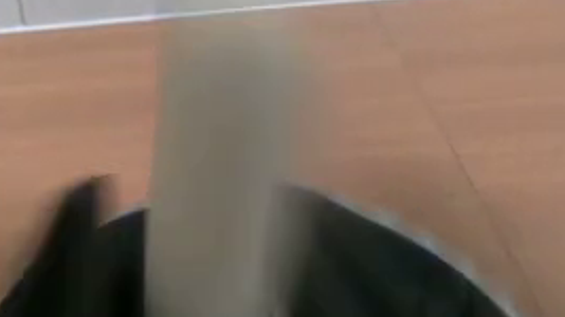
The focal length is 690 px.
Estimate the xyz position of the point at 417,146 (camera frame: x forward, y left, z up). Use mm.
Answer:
(549, -97, 7)

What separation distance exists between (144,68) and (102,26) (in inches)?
3.19

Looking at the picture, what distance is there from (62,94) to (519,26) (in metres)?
0.417

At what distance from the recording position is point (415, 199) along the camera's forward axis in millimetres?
506

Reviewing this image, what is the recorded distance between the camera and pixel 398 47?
64.8 cm

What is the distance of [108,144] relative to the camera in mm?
506

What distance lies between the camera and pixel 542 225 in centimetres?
50.3

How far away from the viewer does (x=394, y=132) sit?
0.559 m

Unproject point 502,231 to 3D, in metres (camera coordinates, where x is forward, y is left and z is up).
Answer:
(0.494, -0.142, -0.050)

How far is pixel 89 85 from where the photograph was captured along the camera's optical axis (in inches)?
21.91

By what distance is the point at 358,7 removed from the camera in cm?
69.5

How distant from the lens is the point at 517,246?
19.08 inches

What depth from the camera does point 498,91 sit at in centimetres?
61.3

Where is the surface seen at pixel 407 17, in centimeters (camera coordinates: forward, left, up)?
(68.9, -10.9, 12.8)
